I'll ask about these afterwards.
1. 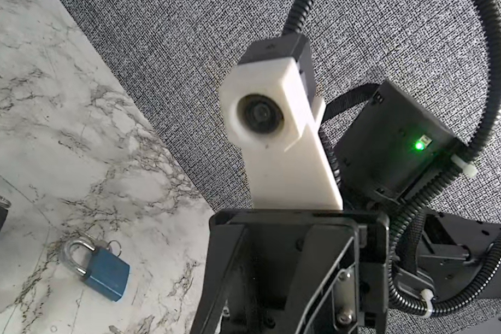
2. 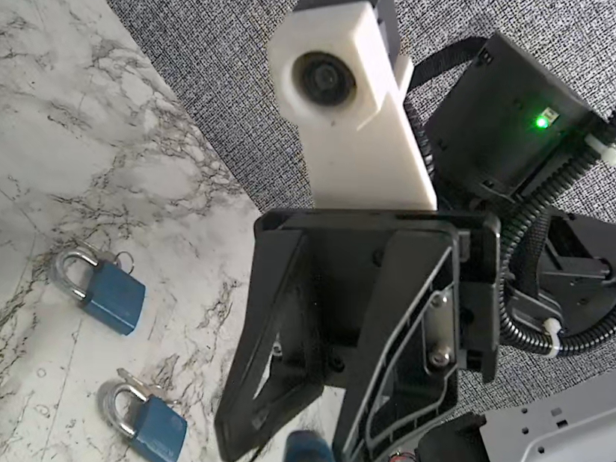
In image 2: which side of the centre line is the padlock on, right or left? left
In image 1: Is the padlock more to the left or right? left
